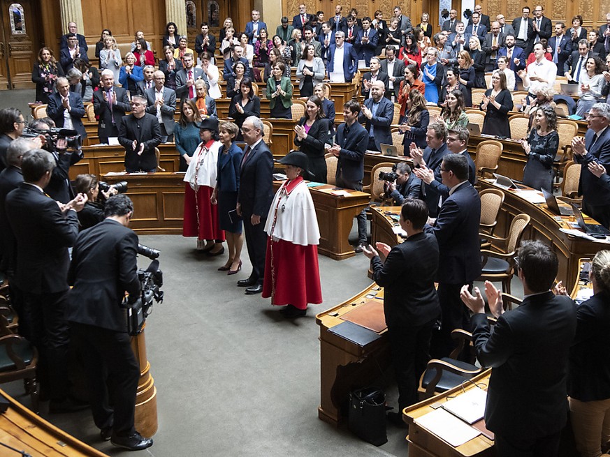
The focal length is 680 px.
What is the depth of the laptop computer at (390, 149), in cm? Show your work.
Edges: (380, 149), (397, 150)
Physical size ~ 22.8 cm
Size in the image = sqrt((397 - 380)**2 + (150 - 149)**2) = 17 px
Distance from the camera = focal length * physical size / size in the image = 680 * 22.8 / 17 = 912.0 cm
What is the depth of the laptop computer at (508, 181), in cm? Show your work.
Edges: (495, 178), (520, 187)
Physical size ~ 32.5 cm
Size in the image = sqrt((520 - 495)**2 + (187 - 178)**2) = 27 px
Distance from the camera = focal length * physical size / size in the image = 680 * 32.5 / 27 = 818.5 cm
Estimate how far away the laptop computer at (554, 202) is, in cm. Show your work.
Edges: (542, 193), (573, 213)
Physical size ~ 37.1 cm
Size in the image = sqrt((573 - 542)**2 + (213 - 193)**2) = 37 px
Distance from the camera = focal length * physical size / size in the image = 680 * 37.1 / 37 = 681.8 cm
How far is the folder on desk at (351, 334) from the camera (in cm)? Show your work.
Edges: (328, 329), (380, 336)
Physical size ~ 38.0 cm
Size in the image = sqrt((380 - 328)**2 + (336 - 329)**2) = 52 px
Distance from the camera = focal length * physical size / size in the image = 680 * 38.0 / 52 = 496.9 cm
